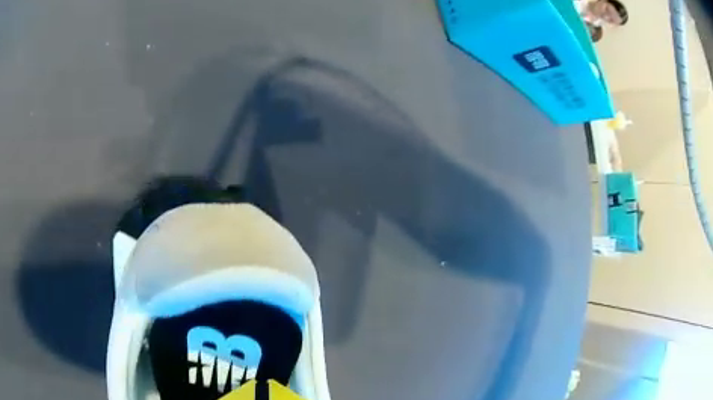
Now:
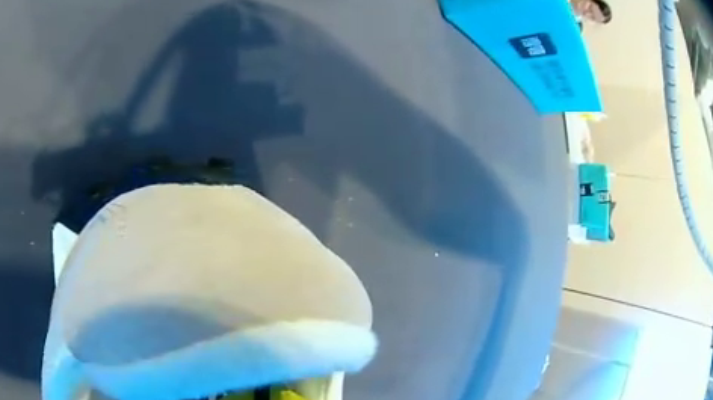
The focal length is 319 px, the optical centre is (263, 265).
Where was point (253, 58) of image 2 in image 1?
[269, 100]
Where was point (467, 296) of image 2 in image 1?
[480, 311]
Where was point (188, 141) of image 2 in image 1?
[215, 175]
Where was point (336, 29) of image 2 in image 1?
[344, 66]
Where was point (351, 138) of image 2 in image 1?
[359, 167]
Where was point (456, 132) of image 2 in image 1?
[465, 153]
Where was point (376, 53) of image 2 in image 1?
[383, 85]
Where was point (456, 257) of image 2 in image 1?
[467, 273]
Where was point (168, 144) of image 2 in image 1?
[198, 178]
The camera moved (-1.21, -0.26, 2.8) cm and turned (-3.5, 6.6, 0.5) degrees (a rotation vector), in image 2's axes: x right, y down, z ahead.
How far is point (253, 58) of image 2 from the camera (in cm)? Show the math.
Match in image 1: (269, 100)
Lens distortion: too large to triangulate
Estimated depth ≈ 14.4 cm
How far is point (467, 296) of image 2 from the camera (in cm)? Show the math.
Match in image 1: (480, 311)
Lens distortion: too large to triangulate
Estimated depth ≈ 27.1 cm
